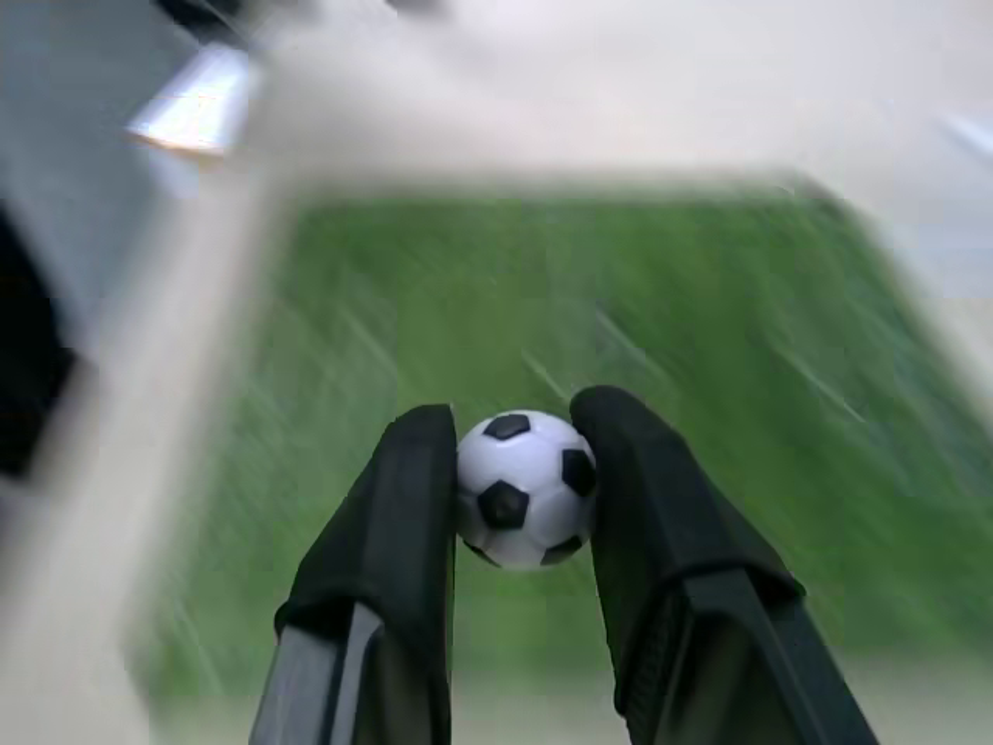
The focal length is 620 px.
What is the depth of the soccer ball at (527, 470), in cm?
8.5
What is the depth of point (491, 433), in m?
0.086
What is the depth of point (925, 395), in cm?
18.6
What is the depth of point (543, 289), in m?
0.218
